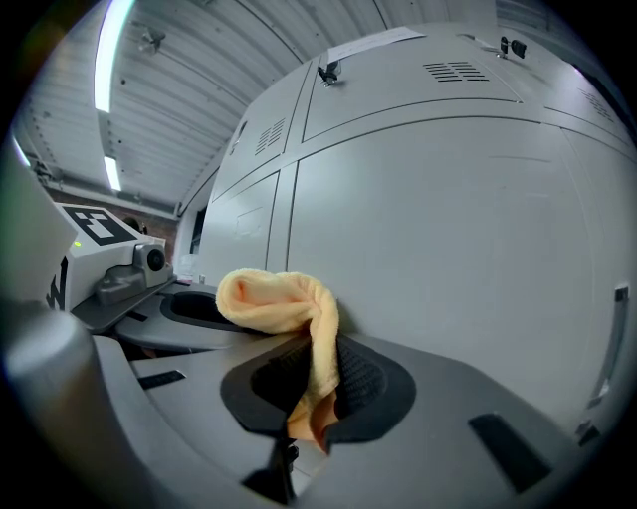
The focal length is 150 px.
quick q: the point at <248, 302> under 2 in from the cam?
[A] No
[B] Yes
[A]
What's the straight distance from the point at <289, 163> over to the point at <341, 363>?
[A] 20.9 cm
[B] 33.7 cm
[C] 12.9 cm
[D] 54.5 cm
[A]
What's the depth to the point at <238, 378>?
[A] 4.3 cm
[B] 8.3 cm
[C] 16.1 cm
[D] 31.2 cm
[A]
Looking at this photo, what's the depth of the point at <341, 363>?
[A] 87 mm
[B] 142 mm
[A]
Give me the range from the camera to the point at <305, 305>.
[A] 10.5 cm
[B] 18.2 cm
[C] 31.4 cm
[A]
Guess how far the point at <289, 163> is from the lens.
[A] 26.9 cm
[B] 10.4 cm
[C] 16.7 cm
[C]
